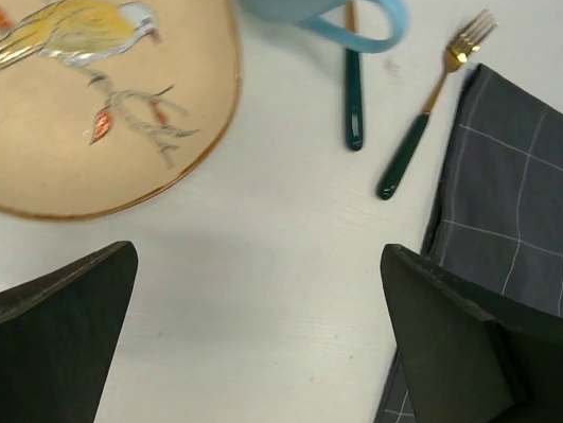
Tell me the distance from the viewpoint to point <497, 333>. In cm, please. 7.4cm
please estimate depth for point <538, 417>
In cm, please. 6.5cm
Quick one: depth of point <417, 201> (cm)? 36.6cm
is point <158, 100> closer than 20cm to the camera no
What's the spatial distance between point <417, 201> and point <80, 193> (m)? 0.269m
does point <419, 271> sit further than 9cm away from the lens yes
